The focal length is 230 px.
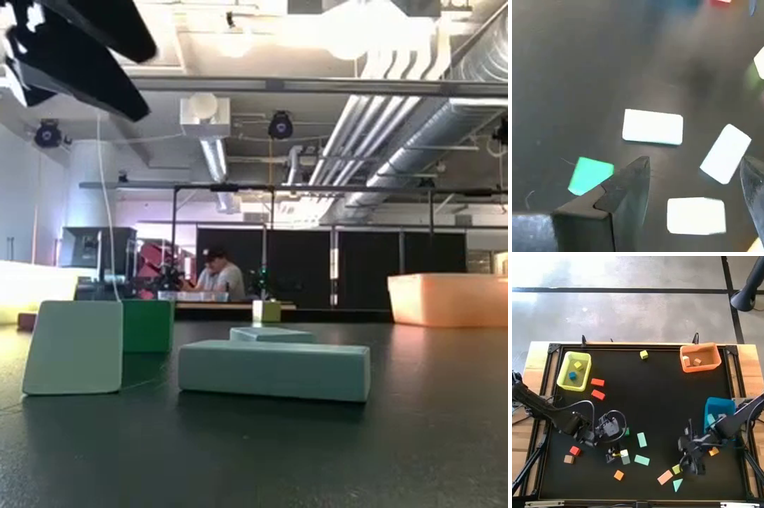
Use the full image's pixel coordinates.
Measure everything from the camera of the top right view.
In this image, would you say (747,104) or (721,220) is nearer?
(721,220)

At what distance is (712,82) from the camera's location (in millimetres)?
282

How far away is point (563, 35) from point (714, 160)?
0.233 metres

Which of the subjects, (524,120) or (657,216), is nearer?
(657,216)

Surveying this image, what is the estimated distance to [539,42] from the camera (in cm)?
28.7

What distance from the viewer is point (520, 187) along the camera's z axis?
22.5 centimetres

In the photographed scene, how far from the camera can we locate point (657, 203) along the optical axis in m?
0.224

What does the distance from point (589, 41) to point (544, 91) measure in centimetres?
8.5

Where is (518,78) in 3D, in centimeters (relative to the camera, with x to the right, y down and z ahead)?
(-12.6, -5.1, 26.7)

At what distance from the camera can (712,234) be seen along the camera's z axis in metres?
0.214

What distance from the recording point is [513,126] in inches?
9.70

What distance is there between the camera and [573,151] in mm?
240

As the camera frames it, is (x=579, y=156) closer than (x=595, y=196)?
No

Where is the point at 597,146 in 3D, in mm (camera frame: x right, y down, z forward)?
(-40, 21, 243)

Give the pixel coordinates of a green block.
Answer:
(590,175)

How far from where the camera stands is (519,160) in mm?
234

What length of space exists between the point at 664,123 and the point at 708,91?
0.244ft

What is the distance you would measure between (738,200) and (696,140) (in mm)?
79

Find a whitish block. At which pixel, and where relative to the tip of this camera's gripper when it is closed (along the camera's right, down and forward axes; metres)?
(695, 216), offset (0.028, 0.069, 0.110)
